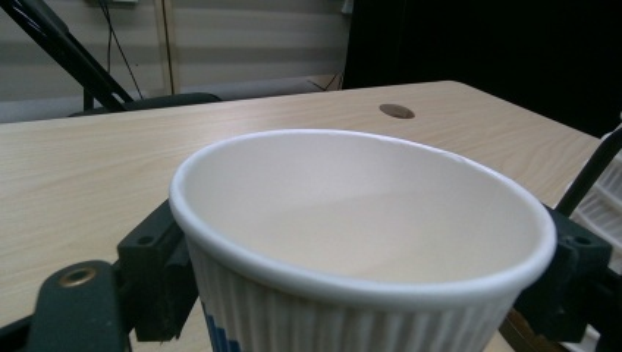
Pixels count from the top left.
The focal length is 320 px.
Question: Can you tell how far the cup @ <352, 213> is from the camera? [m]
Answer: Around 0.095 meters.

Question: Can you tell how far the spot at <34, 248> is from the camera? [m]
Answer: Around 0.180 meters.

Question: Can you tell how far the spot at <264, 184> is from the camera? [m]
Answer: Around 0.088 meters.

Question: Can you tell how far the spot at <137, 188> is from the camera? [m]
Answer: Around 0.233 meters.

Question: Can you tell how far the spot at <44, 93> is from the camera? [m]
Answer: Around 1.175 meters.

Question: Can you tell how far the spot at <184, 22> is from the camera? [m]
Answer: Around 1.323 meters.

